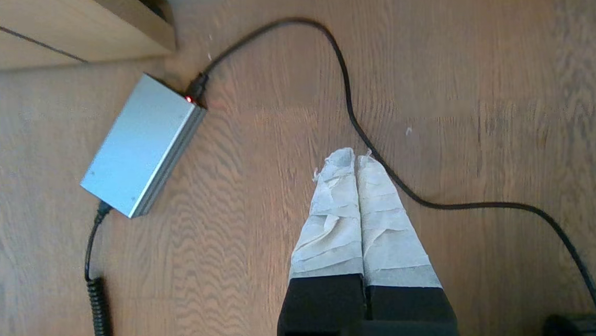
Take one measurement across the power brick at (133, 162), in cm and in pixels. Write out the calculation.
True span ≈ 21.9 cm
Edges: (109, 205), (175, 91)
Apparent span = √((175 − 109)² + (205 − 91)²) = 132 px
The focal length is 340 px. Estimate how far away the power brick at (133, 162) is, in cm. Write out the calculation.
Depth = focal length × true span ÷ apparent span = 340 × 21.9 ÷ 132 = 56.4 cm
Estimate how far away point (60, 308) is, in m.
0.634
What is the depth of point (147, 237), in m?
0.615
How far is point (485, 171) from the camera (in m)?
0.576
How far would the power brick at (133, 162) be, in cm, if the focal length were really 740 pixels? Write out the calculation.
Depth = focal length × true span ÷ apparent span = 740 × 21.9 ÷ 132 = 122.8 cm
